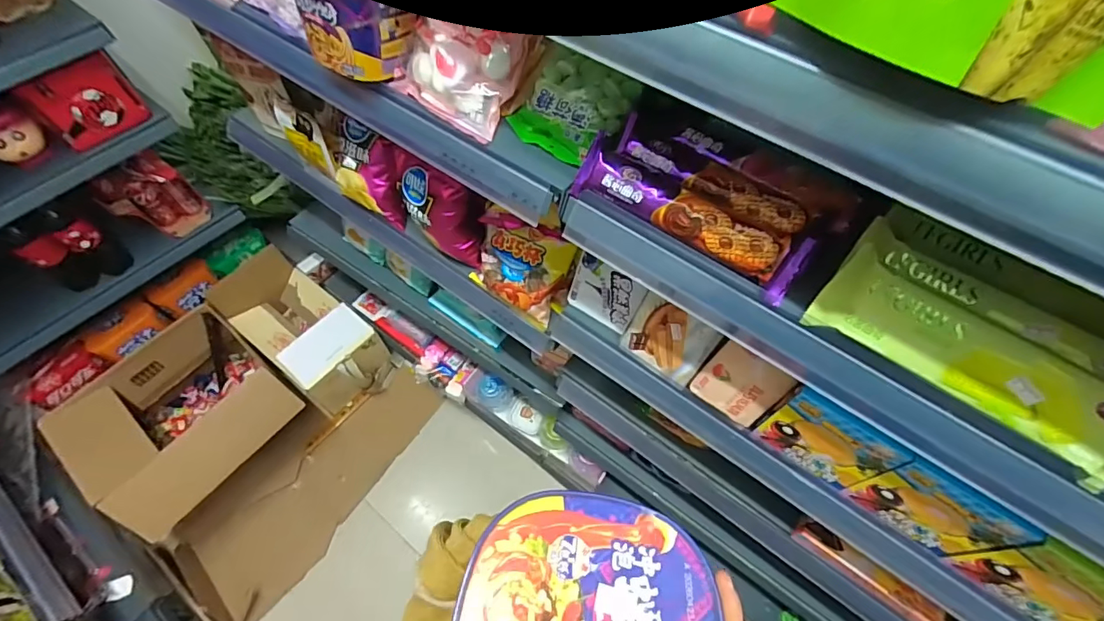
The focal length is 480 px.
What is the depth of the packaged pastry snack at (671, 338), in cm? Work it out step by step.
Edge pixels: (634, 316), (705, 360)
Real size ≈ 10.6 cm
Size in the image = √((705 - 634)² + (360 - 316)²) = 84 px
Depth = focal length · real size / size in the image = 480 · 10.6 / 84 = 60.6 cm
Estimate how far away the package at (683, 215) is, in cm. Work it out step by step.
Edge pixels: (588, 155), (801, 263)
Real size ≈ 21.5 cm
Size in the image = √((801 - 588)² + (263 - 155)²) = 239 px
Depth = focal length · real size / size in the image = 480 · 21.5 / 239 = 43.2 cm
